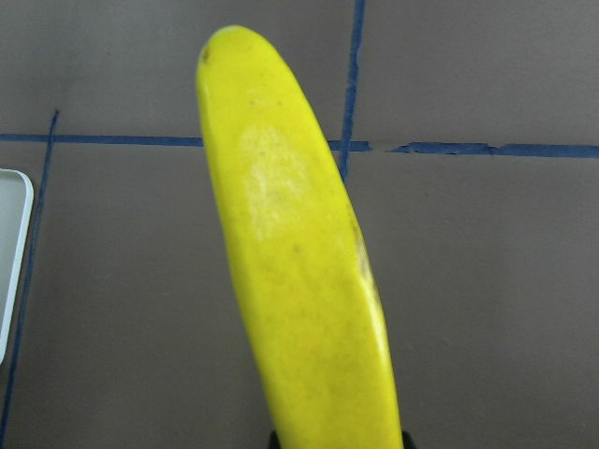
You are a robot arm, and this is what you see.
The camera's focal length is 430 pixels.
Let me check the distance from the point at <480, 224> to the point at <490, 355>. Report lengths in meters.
0.108m.

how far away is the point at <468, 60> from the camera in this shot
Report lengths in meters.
0.381m.

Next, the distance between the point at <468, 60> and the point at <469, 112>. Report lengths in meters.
0.048m.

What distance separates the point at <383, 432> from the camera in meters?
0.123m.

